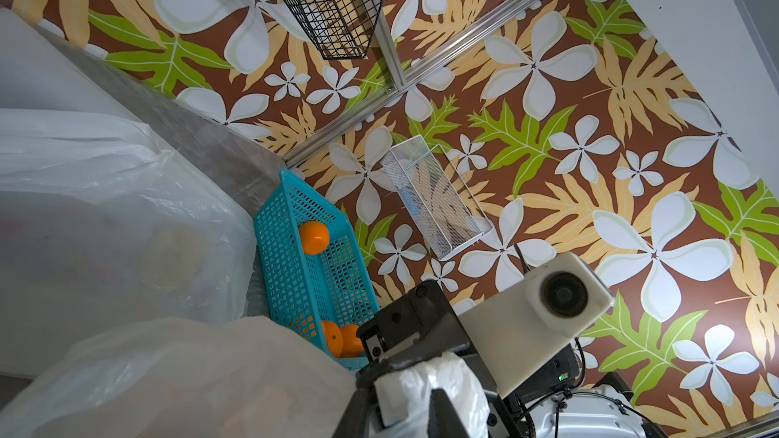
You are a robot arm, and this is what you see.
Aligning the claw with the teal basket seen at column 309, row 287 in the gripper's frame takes 129 millimeters left and 158 millimeters down.
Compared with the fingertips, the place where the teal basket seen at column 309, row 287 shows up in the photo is higher.
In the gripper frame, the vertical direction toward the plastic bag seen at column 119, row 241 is down.
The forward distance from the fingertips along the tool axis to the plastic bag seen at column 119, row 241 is 220 millimeters.
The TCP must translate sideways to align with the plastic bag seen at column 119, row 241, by 303 millimeters left.
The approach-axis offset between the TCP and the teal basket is 289 millimeters.
